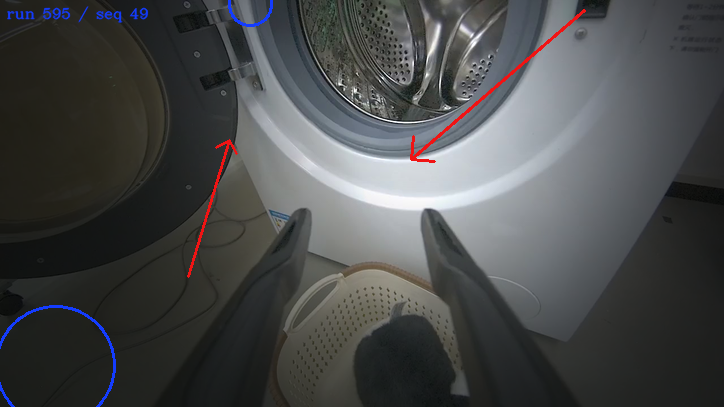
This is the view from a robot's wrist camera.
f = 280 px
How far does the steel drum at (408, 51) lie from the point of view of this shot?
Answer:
65.4 centimetres
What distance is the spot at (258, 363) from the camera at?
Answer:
6.5 centimetres
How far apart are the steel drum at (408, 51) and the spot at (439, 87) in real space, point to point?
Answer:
11.2 centimetres
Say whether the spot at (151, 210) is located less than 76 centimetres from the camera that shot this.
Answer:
Yep
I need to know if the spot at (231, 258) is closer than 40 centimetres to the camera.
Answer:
Nope
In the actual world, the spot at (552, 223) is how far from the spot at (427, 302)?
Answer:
20.2 centimetres
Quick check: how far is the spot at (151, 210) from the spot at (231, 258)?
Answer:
36.1 centimetres
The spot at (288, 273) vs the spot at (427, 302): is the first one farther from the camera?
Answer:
Nope
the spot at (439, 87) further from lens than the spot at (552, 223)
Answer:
Yep
